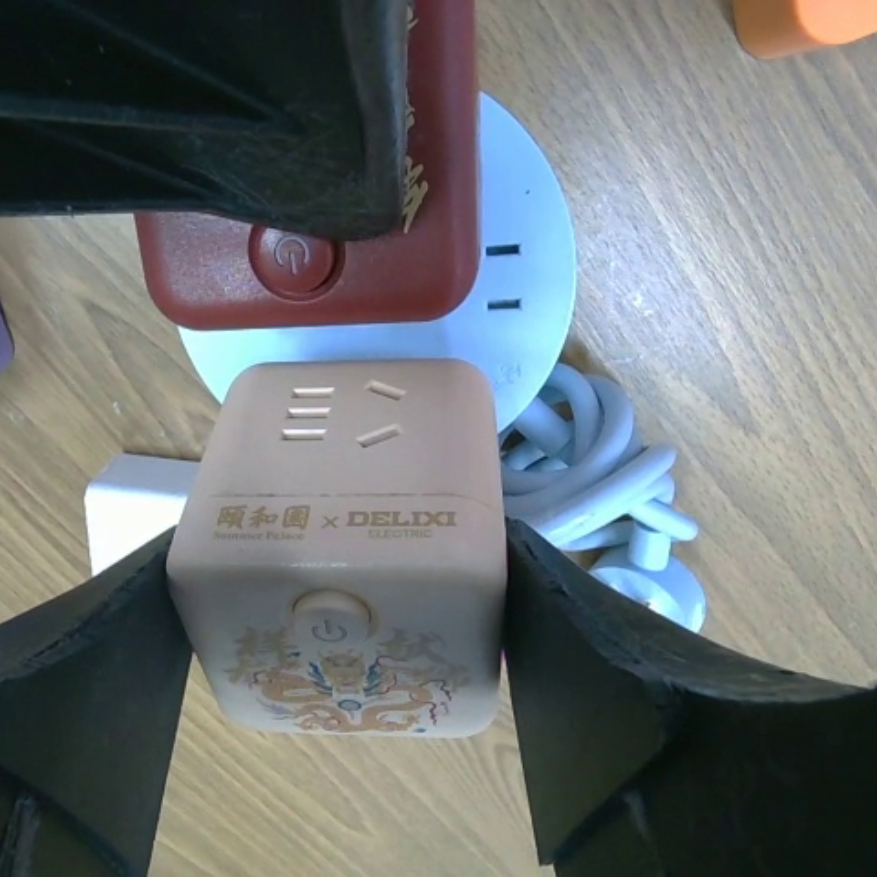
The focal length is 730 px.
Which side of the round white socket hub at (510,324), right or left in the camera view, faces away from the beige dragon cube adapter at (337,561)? right
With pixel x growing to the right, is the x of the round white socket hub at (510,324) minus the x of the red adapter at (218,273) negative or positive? positive
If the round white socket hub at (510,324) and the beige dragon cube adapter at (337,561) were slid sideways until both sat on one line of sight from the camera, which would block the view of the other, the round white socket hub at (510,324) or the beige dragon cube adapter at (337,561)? the beige dragon cube adapter
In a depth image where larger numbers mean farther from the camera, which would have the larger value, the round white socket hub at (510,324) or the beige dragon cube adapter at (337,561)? the round white socket hub
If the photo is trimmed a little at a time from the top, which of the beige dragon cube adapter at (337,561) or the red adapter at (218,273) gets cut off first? the red adapter
